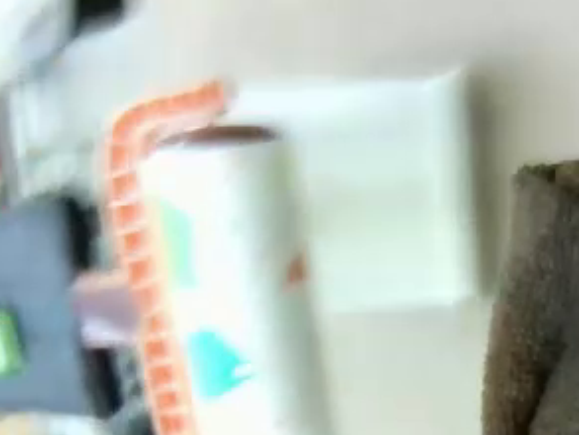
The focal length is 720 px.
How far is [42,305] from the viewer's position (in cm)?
24.2

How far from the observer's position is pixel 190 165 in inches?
7.16

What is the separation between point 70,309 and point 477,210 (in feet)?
0.585

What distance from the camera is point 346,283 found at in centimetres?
31.7

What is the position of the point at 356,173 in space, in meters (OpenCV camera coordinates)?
(0.028, -0.019, 0.303)

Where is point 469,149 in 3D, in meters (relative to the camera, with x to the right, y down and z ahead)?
(0.078, -0.031, 0.310)

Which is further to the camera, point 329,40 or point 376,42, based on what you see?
point 329,40

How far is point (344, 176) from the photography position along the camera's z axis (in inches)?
11.98

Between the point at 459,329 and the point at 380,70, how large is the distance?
135 millimetres

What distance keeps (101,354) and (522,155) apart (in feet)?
0.589

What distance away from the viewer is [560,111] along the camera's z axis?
0.260 meters

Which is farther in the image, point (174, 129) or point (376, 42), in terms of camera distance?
point (376, 42)

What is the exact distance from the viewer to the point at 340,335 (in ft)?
1.457

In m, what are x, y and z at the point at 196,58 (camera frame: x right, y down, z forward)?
(-0.076, -0.128, 0.569)

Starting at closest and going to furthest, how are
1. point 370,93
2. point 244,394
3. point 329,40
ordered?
point 244,394 → point 370,93 → point 329,40

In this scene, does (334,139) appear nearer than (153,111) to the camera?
No

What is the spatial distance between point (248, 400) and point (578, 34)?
17.4cm

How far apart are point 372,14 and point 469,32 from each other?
71mm

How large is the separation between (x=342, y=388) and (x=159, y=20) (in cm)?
37.1

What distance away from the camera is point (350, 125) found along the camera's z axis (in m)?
0.300

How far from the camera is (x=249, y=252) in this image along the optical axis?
0.186m

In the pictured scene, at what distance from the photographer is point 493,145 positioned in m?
0.297

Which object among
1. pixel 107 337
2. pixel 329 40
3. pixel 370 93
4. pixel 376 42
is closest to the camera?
pixel 107 337
